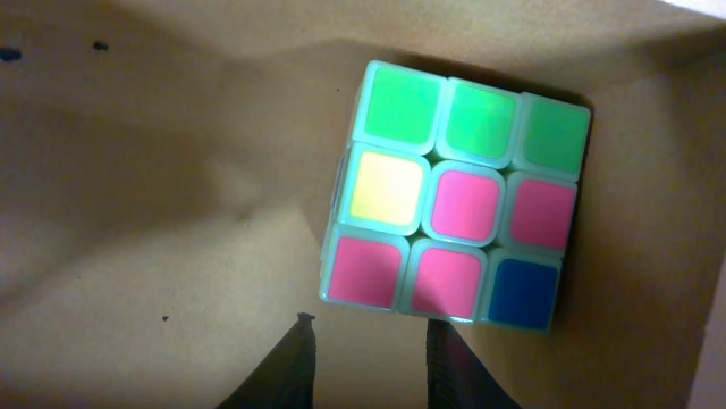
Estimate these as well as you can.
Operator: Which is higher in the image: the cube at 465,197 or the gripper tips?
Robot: the cube at 465,197
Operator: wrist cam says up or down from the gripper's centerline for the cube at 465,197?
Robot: up
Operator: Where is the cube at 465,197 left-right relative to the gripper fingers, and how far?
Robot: 2.4 centimeters to the right
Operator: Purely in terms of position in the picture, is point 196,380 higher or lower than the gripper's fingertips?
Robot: lower
